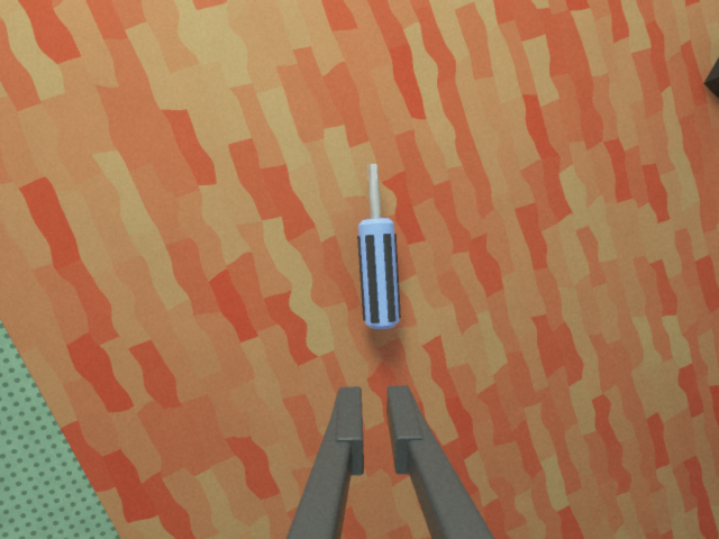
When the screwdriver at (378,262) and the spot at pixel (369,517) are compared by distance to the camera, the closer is the screwdriver at (378,262).
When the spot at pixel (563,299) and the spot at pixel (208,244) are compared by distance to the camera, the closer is the spot at pixel (208,244).
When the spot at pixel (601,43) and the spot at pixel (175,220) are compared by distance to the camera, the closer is the spot at pixel (175,220).
